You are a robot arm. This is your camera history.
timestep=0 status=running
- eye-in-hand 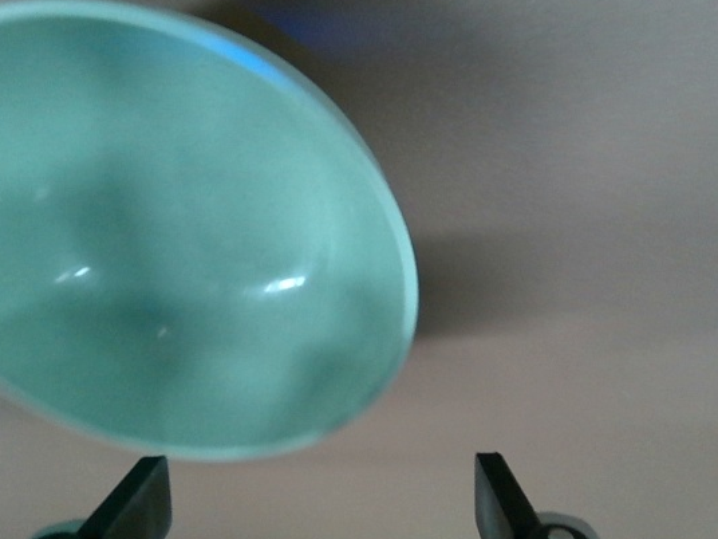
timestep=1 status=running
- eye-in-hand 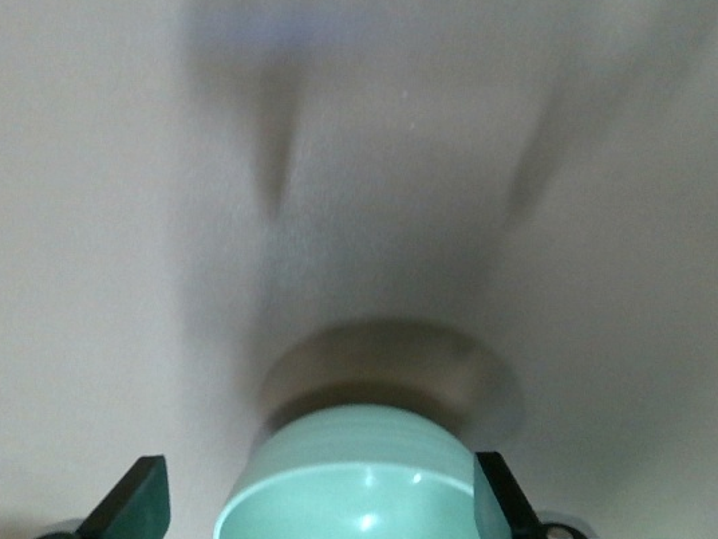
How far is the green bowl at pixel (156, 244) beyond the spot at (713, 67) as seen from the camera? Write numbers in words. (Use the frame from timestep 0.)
Four centimetres
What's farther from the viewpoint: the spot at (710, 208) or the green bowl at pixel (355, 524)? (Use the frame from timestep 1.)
The green bowl at pixel (355, 524)
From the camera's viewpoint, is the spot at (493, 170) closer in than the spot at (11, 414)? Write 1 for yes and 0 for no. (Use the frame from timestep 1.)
1
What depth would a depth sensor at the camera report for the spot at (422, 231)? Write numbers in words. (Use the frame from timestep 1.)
Twenty centimetres
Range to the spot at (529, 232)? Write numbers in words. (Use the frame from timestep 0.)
Eighteen centimetres
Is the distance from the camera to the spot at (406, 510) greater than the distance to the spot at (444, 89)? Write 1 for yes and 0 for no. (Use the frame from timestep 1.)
1
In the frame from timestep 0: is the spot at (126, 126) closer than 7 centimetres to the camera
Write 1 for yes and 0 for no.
0
